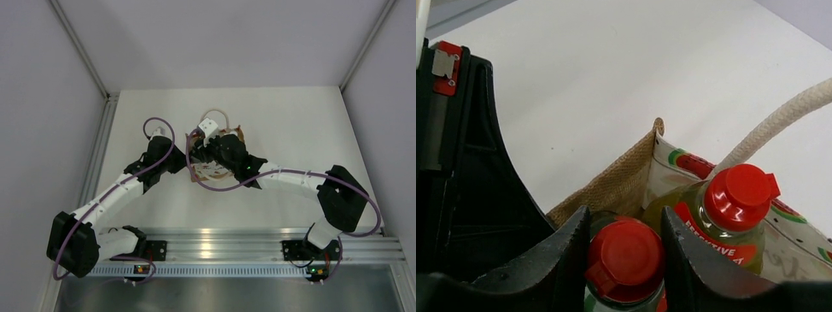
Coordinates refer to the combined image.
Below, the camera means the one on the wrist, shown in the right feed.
**distance from camera to the yellow bottle at (x=728, y=242)?**
156 millimetres.

**Checking: how far is pixel (x=435, y=57) from my camera right now?**
120 millimetres.

**How far away does pixel (x=650, y=140) sit from the point where this was shot?**
206 millimetres.

